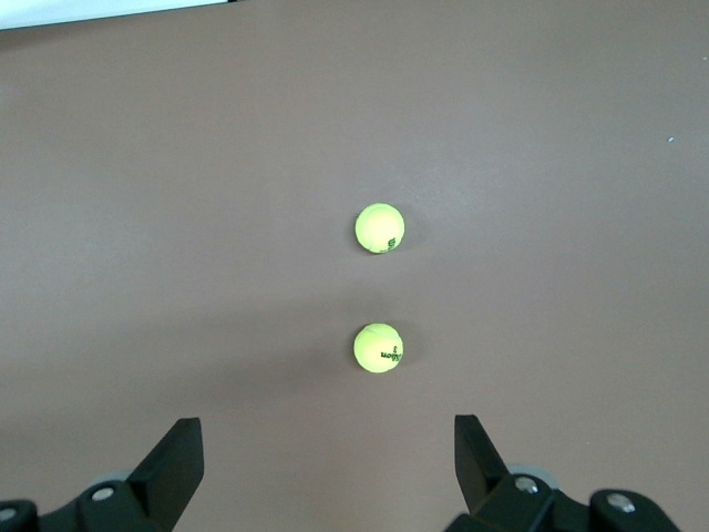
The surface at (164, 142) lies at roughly 0.62 m from the camera.
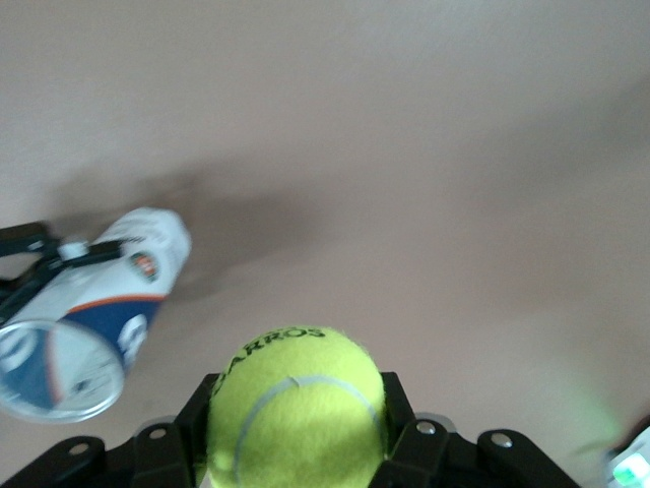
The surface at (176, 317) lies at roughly 0.47 m from the camera.
